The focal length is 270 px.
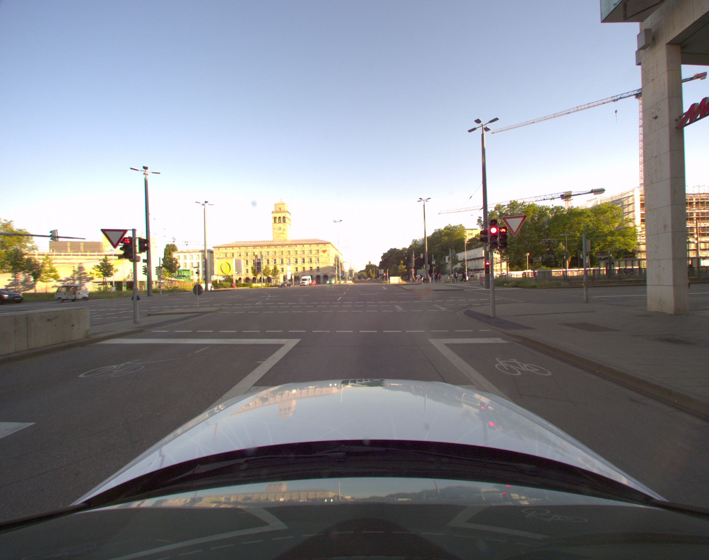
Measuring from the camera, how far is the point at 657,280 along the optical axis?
31.3 ft

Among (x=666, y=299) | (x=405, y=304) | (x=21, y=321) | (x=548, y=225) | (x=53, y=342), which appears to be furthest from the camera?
(x=548, y=225)

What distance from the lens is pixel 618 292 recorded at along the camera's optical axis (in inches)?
710

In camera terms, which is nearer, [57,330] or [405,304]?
[57,330]

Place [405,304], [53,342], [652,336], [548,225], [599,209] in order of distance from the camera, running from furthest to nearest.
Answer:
[548,225] → [599,209] → [405,304] → [652,336] → [53,342]

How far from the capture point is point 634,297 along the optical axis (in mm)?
15572

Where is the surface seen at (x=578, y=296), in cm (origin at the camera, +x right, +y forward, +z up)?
(1383, 1671, -111)

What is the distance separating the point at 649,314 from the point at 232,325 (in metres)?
14.3

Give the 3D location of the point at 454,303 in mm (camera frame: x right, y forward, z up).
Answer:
(5287, 14762, -1382)

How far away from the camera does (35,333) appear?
567cm

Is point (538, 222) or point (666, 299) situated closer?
point (666, 299)

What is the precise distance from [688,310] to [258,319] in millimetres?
15873

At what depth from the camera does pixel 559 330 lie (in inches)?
285

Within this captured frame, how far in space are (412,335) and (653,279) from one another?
976 cm

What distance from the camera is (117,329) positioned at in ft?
28.6

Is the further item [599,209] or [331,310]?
[599,209]

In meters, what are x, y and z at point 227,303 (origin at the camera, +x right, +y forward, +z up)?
(-8.99, 18.12, -1.68)

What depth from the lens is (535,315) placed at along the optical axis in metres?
9.89

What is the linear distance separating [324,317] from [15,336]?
7475 millimetres

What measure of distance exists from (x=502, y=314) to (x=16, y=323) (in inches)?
532

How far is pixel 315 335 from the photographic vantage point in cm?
727

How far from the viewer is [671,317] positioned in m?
8.35

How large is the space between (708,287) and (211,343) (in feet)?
104
